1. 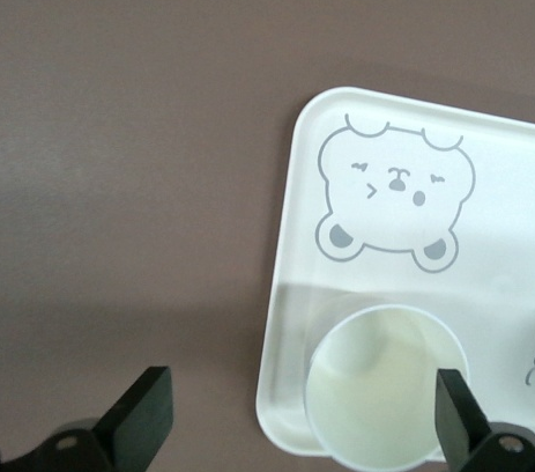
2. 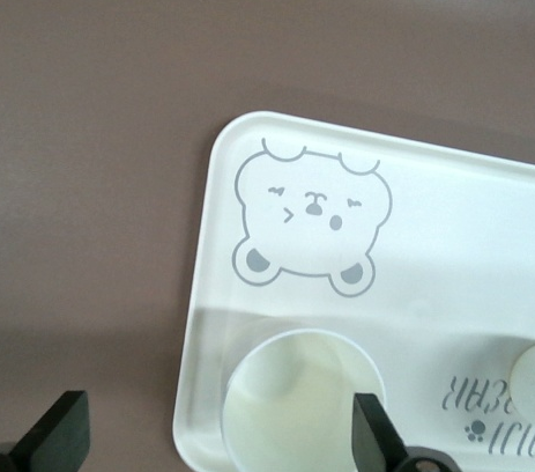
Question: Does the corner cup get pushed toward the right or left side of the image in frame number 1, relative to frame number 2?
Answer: right

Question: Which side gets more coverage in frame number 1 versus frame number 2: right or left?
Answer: left

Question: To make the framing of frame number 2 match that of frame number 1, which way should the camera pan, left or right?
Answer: left

